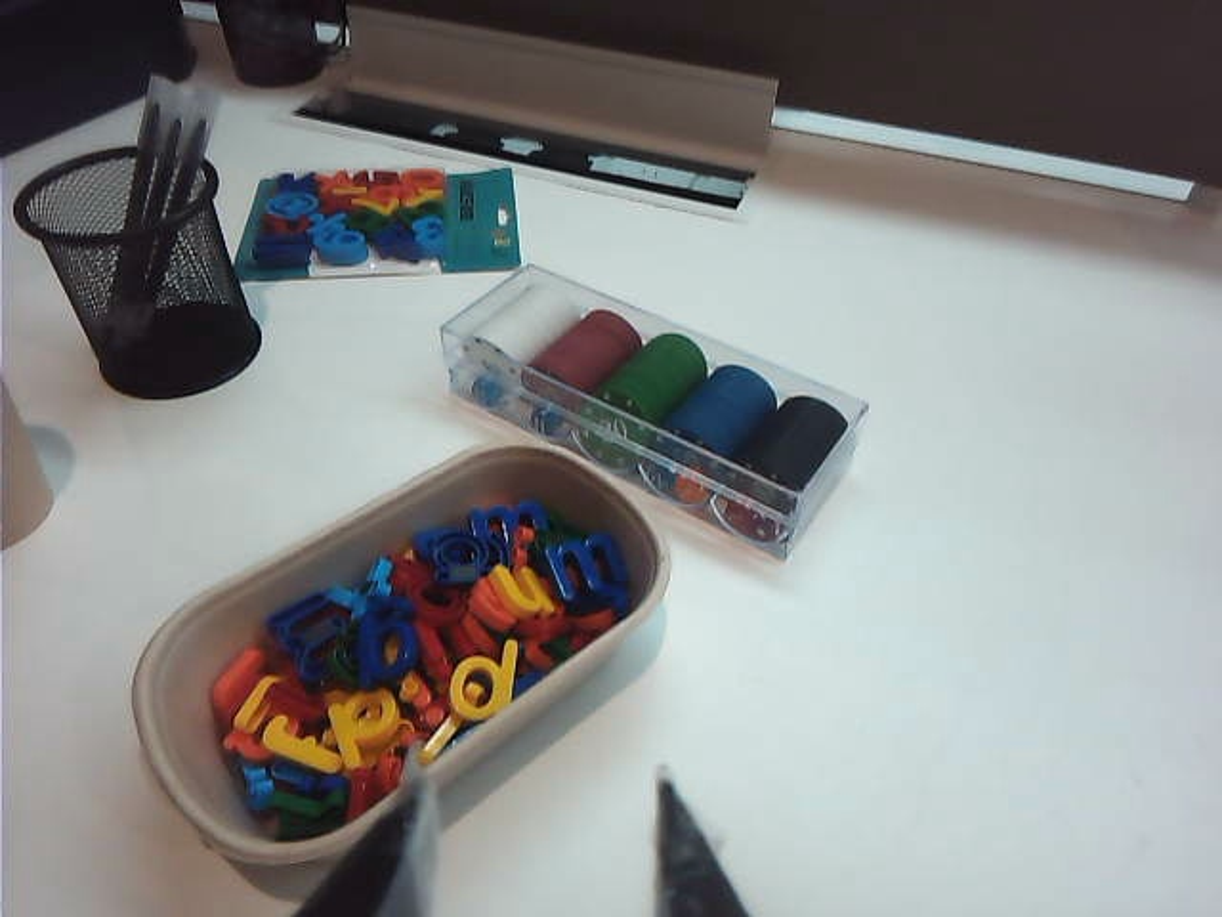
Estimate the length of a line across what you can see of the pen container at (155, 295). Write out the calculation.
True span ≈ 12.7 cm
Edge pixels: (104, 152), (170, 395)
Apparent span = √((170 − 104)² + (395 − 152)²) = 252 px
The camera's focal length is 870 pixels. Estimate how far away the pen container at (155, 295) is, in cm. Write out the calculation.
Depth = focal length × true span ÷ apparent span = 870 × 12.7 ÷ 252 = 43.8 cm
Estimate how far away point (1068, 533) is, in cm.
41.2
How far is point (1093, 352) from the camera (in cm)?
51.3
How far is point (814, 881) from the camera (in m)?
0.298
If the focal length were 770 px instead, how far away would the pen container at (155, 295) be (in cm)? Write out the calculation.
Depth = focal length × true span ÷ apparent span = 770 × 12.7 ÷ 252 = 38.8 cm
